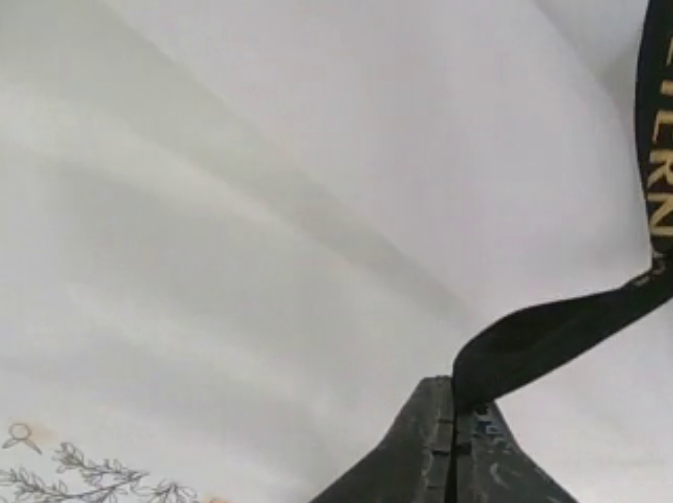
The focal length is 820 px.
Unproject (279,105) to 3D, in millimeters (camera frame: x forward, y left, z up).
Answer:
(237, 15, 41)

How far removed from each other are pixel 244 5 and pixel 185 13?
16mm

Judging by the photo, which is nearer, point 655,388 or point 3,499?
point 655,388

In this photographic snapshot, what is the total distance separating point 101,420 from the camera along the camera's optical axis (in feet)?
0.89

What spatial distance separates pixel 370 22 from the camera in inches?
8.95

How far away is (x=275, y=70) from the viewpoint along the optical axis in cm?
23.4

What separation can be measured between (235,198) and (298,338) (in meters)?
0.05

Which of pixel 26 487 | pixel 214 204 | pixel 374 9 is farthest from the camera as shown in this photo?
pixel 26 487

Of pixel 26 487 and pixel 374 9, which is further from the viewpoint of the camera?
pixel 26 487

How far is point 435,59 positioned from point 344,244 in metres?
0.06

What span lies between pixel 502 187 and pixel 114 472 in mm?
156

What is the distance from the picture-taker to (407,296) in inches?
9.71

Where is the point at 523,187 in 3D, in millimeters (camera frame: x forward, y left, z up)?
(233, -54, 19)

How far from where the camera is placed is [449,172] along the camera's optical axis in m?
0.23

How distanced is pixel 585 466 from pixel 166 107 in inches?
6.65

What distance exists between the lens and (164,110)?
0.792ft

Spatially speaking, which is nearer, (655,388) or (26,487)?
(655,388)

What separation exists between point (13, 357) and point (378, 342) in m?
0.11

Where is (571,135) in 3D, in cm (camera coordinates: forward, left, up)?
(22.8, -6.7, 3.3)

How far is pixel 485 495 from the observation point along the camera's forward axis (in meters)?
0.09

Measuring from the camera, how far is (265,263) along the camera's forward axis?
250 mm

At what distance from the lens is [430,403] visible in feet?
0.41

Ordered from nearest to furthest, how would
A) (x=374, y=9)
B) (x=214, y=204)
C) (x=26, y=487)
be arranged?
(x=374, y=9) → (x=214, y=204) → (x=26, y=487)
